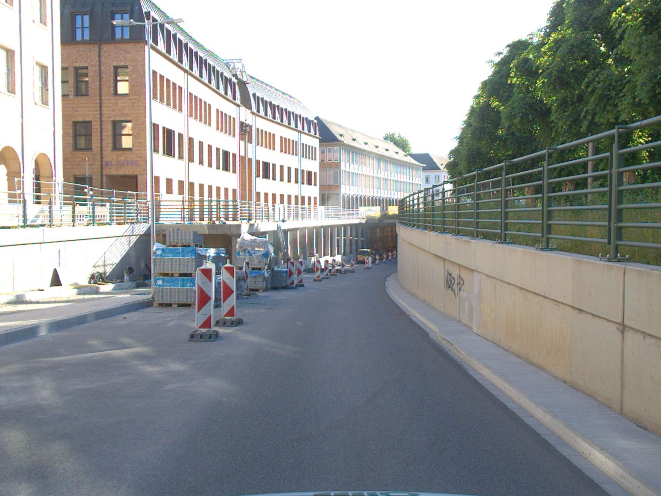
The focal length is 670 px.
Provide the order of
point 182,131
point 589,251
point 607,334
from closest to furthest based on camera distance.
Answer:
point 607,334
point 589,251
point 182,131

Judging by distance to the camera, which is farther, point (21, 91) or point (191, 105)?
point (191, 105)

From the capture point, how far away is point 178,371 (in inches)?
329

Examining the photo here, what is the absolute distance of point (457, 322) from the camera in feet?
43.5

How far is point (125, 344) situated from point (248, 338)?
2.05 m

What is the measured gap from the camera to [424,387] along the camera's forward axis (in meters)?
7.52

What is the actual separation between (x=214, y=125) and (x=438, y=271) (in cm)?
5324

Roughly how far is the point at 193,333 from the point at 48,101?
2812cm

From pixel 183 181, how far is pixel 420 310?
43.9 metres

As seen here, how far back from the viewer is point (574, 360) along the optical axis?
703 cm

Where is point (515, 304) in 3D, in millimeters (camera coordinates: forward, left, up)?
(9220, -2557, -750)

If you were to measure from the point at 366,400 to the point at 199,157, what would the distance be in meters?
56.8

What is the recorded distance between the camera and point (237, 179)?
75.1 metres

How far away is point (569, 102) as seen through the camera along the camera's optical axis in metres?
24.4

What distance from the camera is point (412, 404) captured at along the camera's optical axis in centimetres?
673

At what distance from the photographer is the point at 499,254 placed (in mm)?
9988

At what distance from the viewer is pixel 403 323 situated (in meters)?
14.3

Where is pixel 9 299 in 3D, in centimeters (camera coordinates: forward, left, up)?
(2111, 1015, -154)

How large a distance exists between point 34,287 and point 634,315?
75.0 feet

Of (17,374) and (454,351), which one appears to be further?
(454,351)

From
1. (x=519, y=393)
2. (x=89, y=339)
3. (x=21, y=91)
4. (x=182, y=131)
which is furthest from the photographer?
(x=182, y=131)

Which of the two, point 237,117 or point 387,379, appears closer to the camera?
point 387,379

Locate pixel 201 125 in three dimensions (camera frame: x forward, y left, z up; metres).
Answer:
(62.04, 12.03, 10.92)
